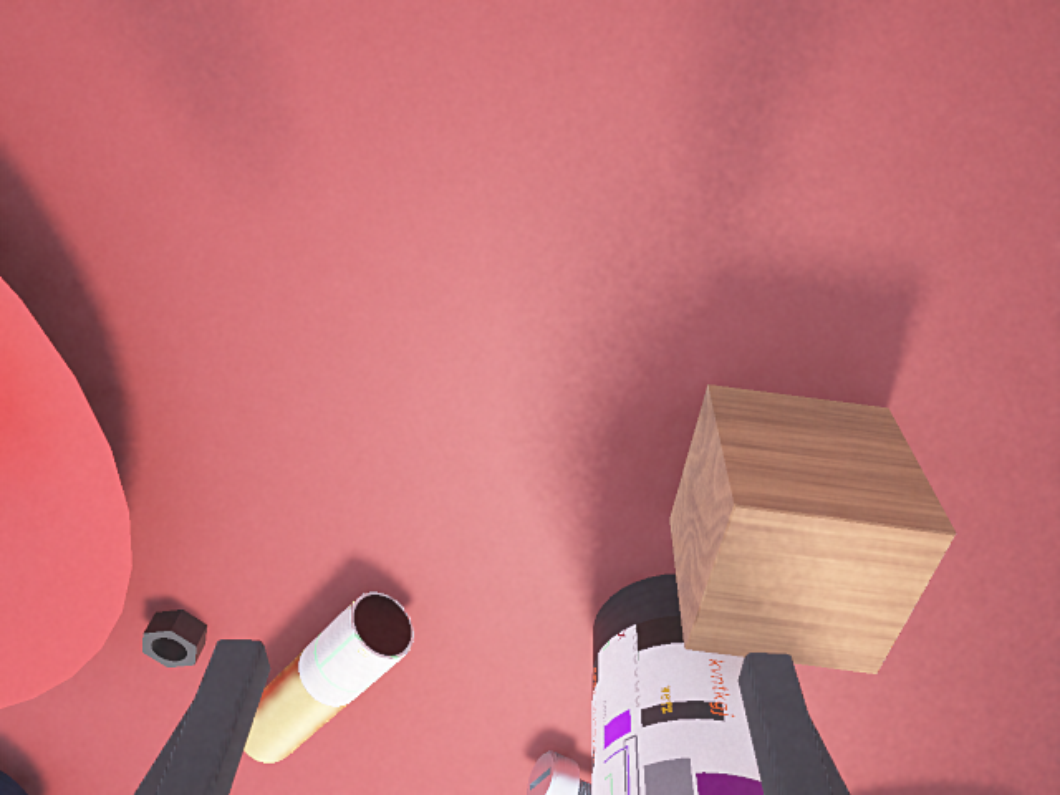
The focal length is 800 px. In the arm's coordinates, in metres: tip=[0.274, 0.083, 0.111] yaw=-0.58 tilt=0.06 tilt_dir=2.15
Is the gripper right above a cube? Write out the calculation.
Cube: pixel (802, 530)
Spot straight below the gripper: (532, 408)
Offset right in the picture ≈ 0.054 m
Offset up in the picture ≈ 0.005 m (as if seen from straight overhead; perspective puts the point's pixel below the landing spot)
Picture right, in the arm's axes = (cos(yaw), sin(yaw)) = (cos(-0.58), sin(-0.58)) = (0.836, -0.548)
Picture up, in the arm's axes = (-sin(yaw), cos(yaw)) = (0.548, 0.836)
Move = offset right × picture right + offset up × picture up = 0.054 × (0.836, -0.548) + 0.005 × (0.548, 0.836) = (0.048, -0.025) m
Target = tip + move = (0.274, 0.083) + (0.048, -0.025) = (0.322, 0.058) m
Distance to move = √(0.048² + (-0.025)²) = 0.054 m
Lined up (within 0.02 m)? 0.054 ≥ 0.02, so no
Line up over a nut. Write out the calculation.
Nut: pixel (178, 630)
Spot straight below the gripper: (532, 408)
Offset right in the picture ≈ -0.105 m
Offset up in the picture ≈ -0.082 m
Picture right, in the arm's axes = (cos(yaw), sin(yaw)) = (cos(-0.58), sin(-0.58)) = (0.836, -0.548)
Picture up, in the arm's axes = (-sin(yaw), cos(yaw)) = (0.548, 0.836)
Move = offset right × picture right + offset up × picture up = -0.105 × (0.836, -0.548) + (-0.082) × (0.548, 0.836) = (-0.133, -0.011) m
Target = tip + move = (0.274, 0.083) + (-0.133, -0.011) = (0.141, 0.072) m
Distance to move = √((-0.133)² + (-0.011)²) = 0.133 m
Already lined up (within 0.02 m)? 0.133 ≥ 0.02, so no
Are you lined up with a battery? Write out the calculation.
Battery: pixel (330, 674)
Spot straight below the gripper: (532, 408)
Offset right in the picture ≈ -0.055 m
Offset up in the picture ≈ -0.080 m
Picture right, in the arm's axes = (cos(yaw), sin(yaw)) = (cos(-0.58), sin(-0.58)) = (0.836, -0.548)
Picture up, in the arm's axes = (-sin(yaw), cos(yaw)) = (0.548, 0.836)
Move = offset right × picture right + offset up × picture up = -0.055 × (0.836, -0.548) + (-0.080) × (0.548, 0.836) = (-0.090, -0.037) m
Target = tip + move = (0.274, 0.083) + (-0.090, -0.037) = (0.184, 0.046) m
Distance to move = √((-0.090)² + (-0.037)²) = 0.097 m
Lined up (within 0.02 m)? 0.097 ≥ 0.02, so no
